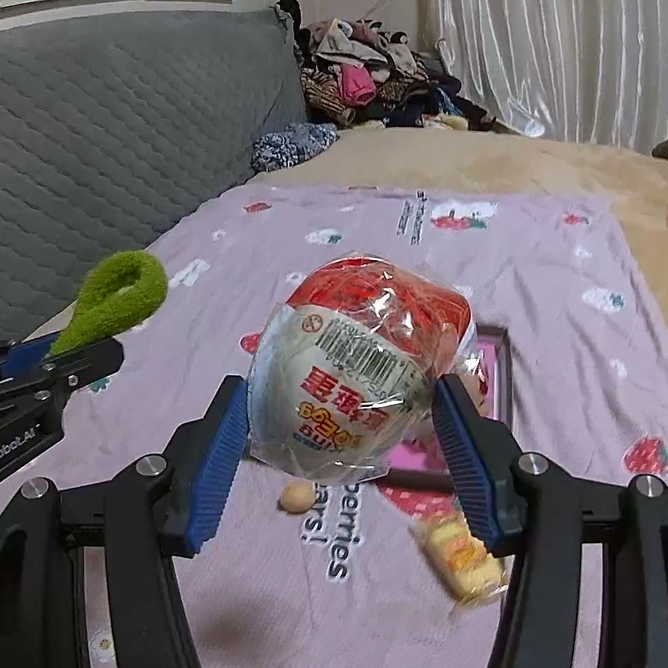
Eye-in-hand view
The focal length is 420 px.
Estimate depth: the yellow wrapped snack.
27.2 cm
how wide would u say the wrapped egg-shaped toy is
5.0 cm
